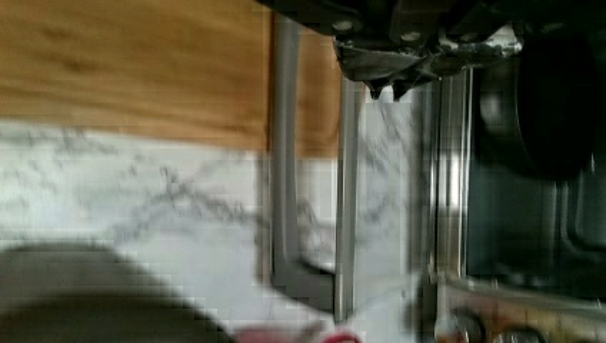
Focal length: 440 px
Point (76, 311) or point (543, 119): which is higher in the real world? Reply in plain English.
It's point (76, 311).
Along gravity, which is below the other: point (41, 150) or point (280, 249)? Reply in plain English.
Point (41, 150) is lower.
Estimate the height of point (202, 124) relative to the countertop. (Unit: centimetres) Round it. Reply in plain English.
Its height is 2 centimeters.
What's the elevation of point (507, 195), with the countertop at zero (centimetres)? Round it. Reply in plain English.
Its height is 4 centimeters.
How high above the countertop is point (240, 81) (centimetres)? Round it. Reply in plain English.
Its height is 2 centimeters.
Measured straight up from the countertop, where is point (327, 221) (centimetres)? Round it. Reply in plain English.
Its height is 0 centimeters.
